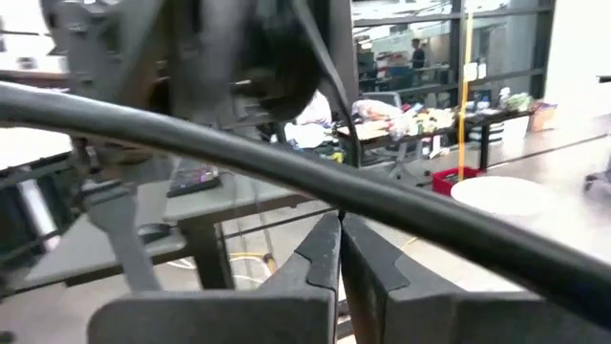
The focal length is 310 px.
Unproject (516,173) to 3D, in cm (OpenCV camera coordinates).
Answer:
(211.6, 0.5, 316.9)

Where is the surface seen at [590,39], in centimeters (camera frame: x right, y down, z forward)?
(357.7, -170.9, 392.9)

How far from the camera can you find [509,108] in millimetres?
2450

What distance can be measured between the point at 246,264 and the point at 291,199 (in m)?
1.522

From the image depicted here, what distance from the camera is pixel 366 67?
369.0 cm

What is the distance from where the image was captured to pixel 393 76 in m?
3.807

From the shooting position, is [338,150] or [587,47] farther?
[587,47]

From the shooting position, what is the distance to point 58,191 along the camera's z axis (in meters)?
2.726

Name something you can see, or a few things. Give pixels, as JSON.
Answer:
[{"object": "thin cord", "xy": [340, 91]}, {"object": "spool", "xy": [277, 66]}]

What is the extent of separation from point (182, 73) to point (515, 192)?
5.267 feet

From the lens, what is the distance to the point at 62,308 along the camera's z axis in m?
1.994

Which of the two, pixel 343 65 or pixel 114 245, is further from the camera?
pixel 343 65

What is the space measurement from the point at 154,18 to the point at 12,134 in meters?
2.906

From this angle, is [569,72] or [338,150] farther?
[569,72]

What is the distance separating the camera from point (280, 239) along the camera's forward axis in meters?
2.532

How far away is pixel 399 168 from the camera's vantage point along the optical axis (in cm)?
336.8

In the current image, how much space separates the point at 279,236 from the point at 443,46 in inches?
124.05

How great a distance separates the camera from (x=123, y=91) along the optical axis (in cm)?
14.3
